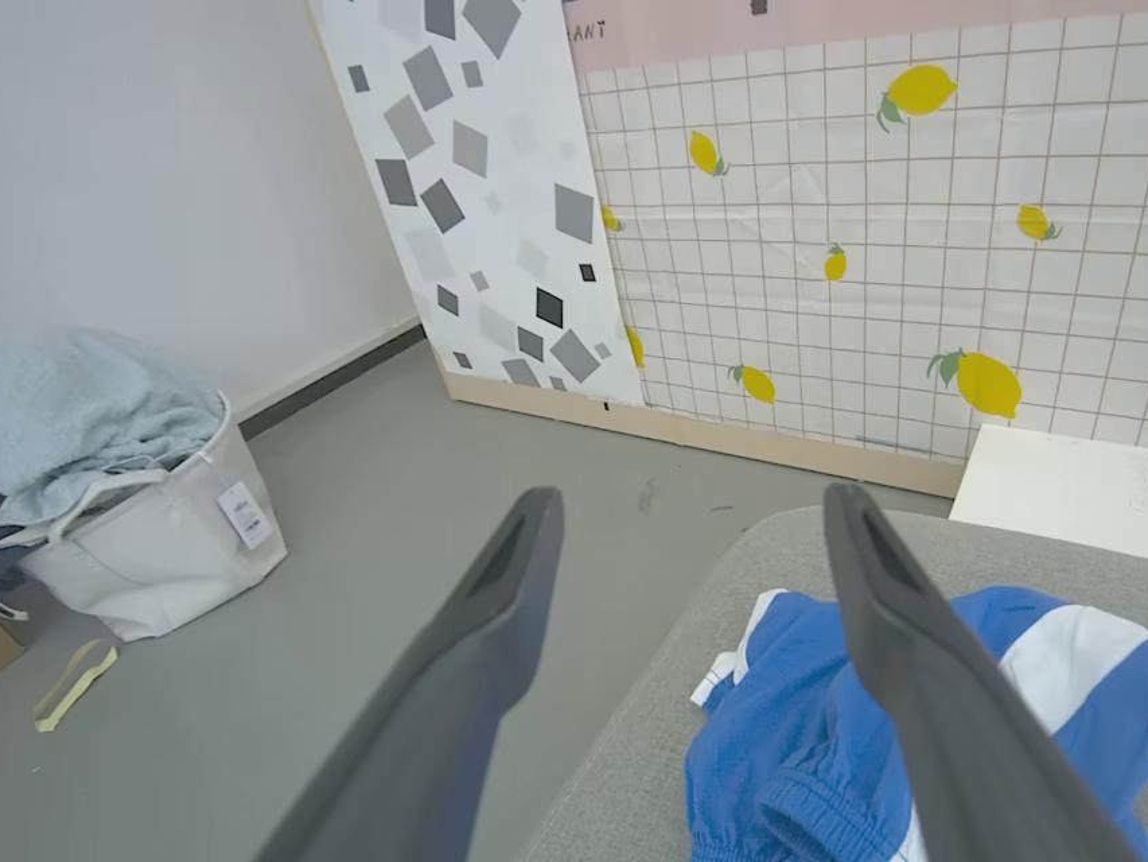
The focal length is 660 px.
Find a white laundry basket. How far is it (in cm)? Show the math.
Pixel: (147, 540)
Endpoints: (130, 495), (214, 608)
Size in the image = sqrt((214 - 130)^2 + (608 - 495)^2) = 141 px
Actual size: about 22.9 cm
Depth = focal length * actual size / size in the image = 660 * 22.9 / 141 = 107.2 cm
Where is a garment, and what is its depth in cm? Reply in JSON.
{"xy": [804, 796], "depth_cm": 24.1}
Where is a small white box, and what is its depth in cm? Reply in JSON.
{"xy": [1069, 493], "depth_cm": 77.4}
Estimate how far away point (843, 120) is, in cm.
79.2
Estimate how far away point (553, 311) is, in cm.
122.2
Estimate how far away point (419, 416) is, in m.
1.549
